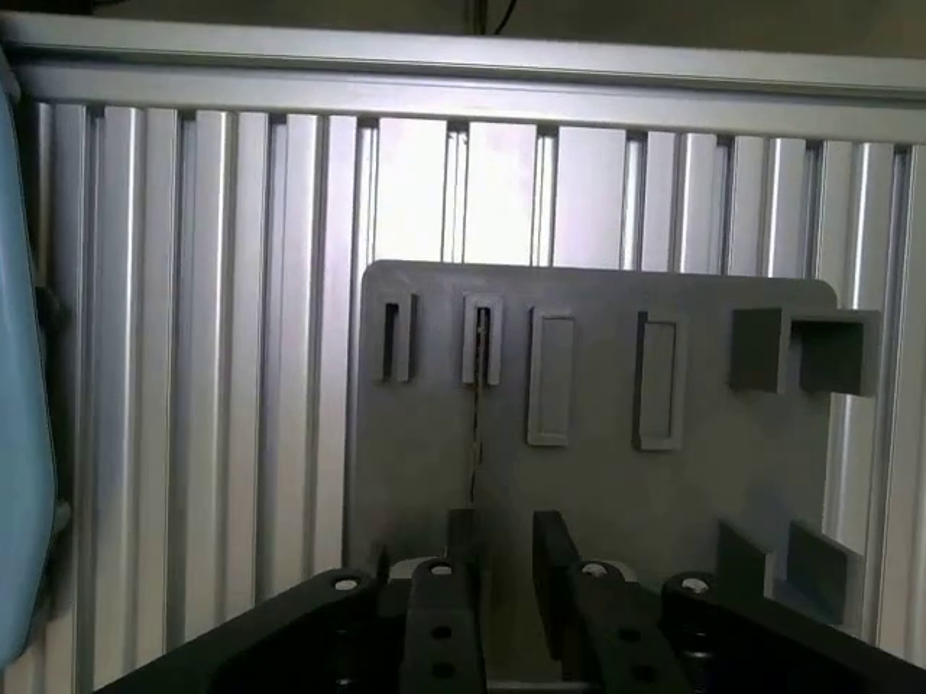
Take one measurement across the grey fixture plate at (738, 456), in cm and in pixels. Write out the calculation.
Actual span ≈ 20.9 cm
Edges: (350, 462), (824, 487)
Span in the image = √((824 - 350)² + (487 - 462)²) = 475 px
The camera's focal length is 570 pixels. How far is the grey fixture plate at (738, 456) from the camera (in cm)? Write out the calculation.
Distance from the camera = focal length · actual span / span in the image = 570 · 20.9 / 475 = 25.1 cm
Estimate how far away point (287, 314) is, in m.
0.251
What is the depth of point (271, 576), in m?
0.254
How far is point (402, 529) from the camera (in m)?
0.248
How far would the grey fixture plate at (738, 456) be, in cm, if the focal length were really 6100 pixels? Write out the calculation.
Distance from the camera = focal length · actual span / span in the image = 6100 · 20.9 / 475 = 268.4 cm
